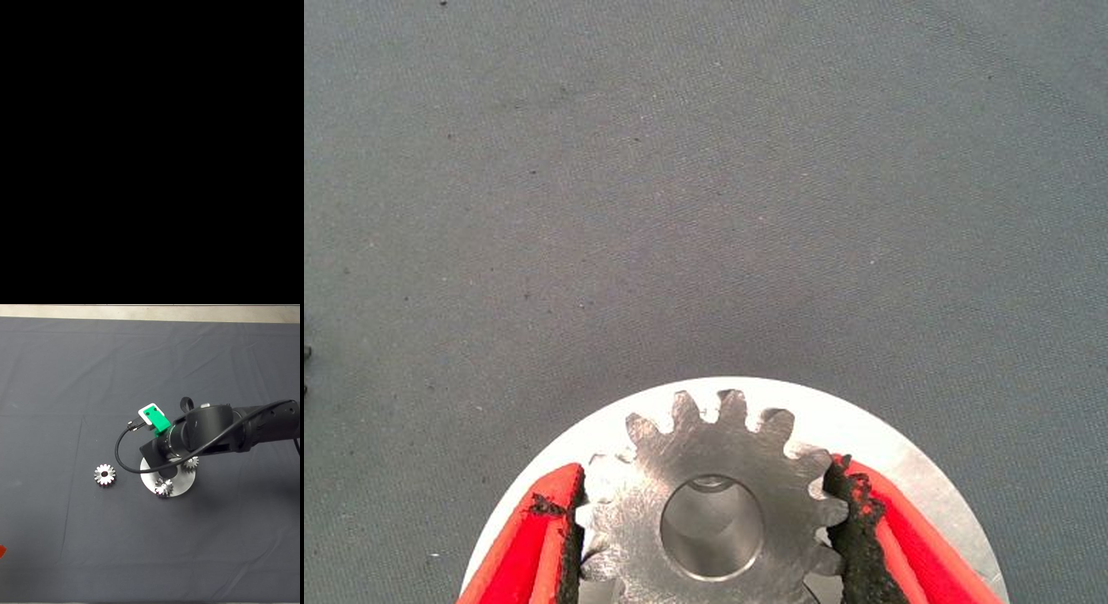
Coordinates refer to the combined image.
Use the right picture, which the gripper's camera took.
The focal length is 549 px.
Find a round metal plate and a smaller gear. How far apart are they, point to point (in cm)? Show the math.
Round metal plate: at (908, 470), depth ≈ 13.3 cm
Smaller gear: at (710, 572), depth ≈ 7.9 cm
Offset in the image plane ≈ 5.3 cm
Depth offset = 13.3 - 7.9 = 5.4 cm
Total distance = √(offset in the image plane² + depth offset²) = √(5.3² + 5.4²) = 7.6 cm
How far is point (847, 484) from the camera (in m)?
0.08
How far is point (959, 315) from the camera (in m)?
0.14
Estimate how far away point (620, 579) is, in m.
0.08
